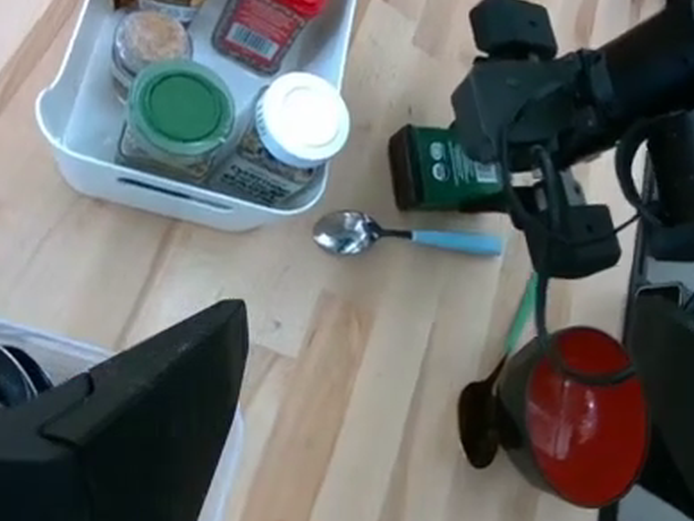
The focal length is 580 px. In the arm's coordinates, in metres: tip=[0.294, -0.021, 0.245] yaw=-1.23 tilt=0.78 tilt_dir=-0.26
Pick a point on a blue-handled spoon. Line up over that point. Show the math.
Blue-handled spoon: at (410, 237)
Going straight down, the gripper lands at: (188, 362)
Error right in the picture ≈ 0.145 m
Error up in the picture ≈ 0.089 m
Picture right, in the arm's axes = (cos(yaw), sin(yaw)) = (cos(-1.23), sin(-1.23)) = (0.334, -0.942)
Picture up, in the arm's axes = (-sin(yaw), cos(yaw)) = (0.942, 0.334)
Move = error right · picture right + error up · picture up = 0.145 · (0.334, -0.942) + 0.089 · (0.942, 0.334) = (0.132, -0.107) m
Target = tip + move = (0.294, -0.021) + (0.132, -0.107) = (0.426, -0.128) m
Distance to move = √(0.132² + (-0.107)²) = 0.170 m
Lined up already (within 0.02 m)? 0.170 ≥ 0.02, so no
